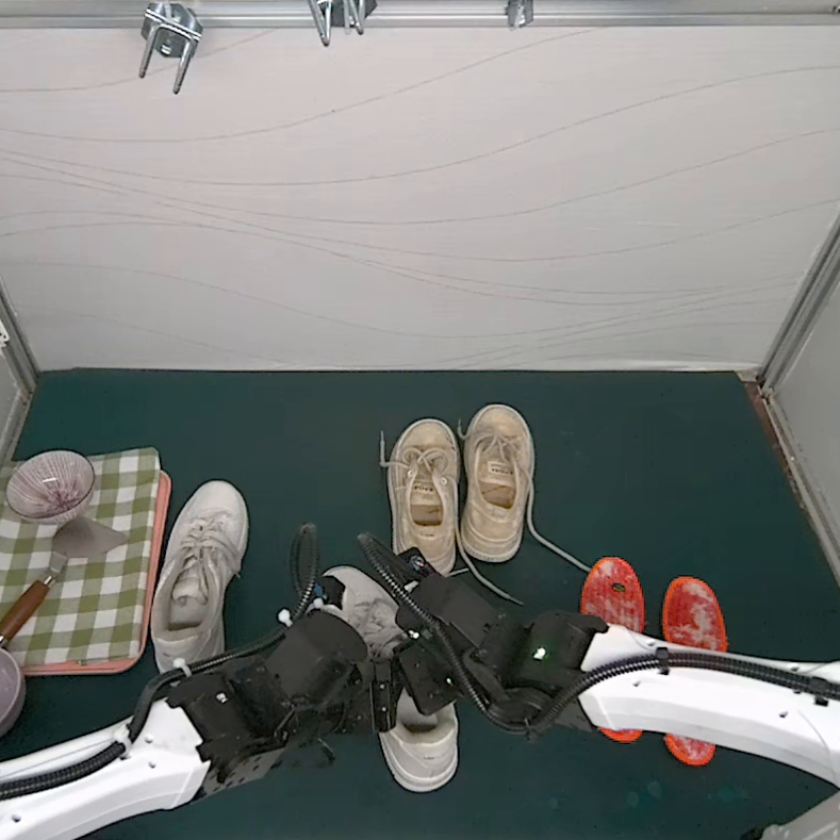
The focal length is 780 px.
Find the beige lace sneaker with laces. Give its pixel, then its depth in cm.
(499, 458), 105.2 cm
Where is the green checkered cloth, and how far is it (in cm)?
(98, 611), 96.6 cm
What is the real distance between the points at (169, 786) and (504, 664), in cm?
26.6
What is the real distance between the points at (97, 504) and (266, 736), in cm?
58.1
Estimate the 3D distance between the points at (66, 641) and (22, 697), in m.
0.095
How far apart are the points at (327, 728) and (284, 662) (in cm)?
10.2
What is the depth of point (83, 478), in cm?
107.2
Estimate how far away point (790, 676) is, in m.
0.493
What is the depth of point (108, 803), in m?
0.503
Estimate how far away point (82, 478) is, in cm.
107.3
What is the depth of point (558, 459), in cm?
111.5
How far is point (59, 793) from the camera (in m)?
0.482
